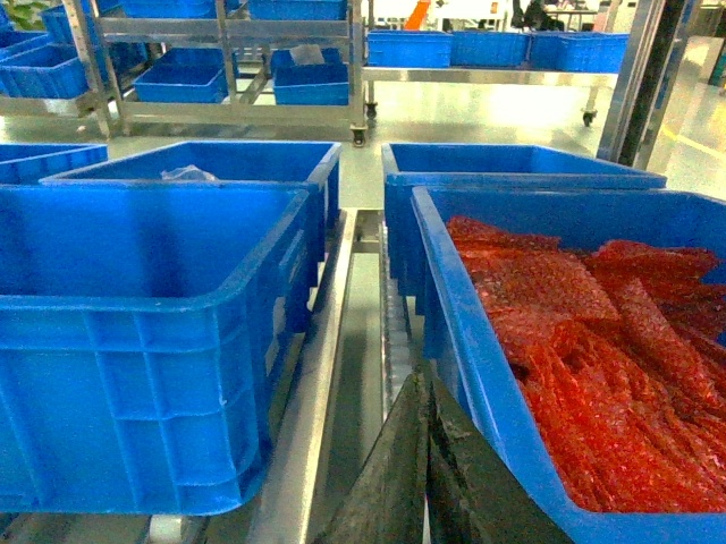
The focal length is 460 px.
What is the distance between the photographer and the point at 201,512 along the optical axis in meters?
0.301

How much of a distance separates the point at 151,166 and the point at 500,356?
81.2cm

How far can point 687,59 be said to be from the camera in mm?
737

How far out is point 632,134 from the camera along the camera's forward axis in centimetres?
79.2

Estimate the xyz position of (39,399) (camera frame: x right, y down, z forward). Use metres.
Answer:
(-0.199, 0.071, 0.272)

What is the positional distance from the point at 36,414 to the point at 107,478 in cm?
6.1

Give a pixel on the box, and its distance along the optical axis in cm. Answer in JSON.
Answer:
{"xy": [137, 341], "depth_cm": 25.3}

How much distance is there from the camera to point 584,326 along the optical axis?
15.18 inches

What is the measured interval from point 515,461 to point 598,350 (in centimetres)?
25.0

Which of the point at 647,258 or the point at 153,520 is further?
the point at 647,258

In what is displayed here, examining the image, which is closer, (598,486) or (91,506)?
(598,486)

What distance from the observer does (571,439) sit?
243mm

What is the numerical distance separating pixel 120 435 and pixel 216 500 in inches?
3.02

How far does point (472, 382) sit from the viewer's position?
0.637 ft

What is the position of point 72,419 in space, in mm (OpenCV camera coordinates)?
(-184, 86, 278)

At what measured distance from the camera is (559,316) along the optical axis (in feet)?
1.223

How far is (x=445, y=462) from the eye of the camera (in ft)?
0.249
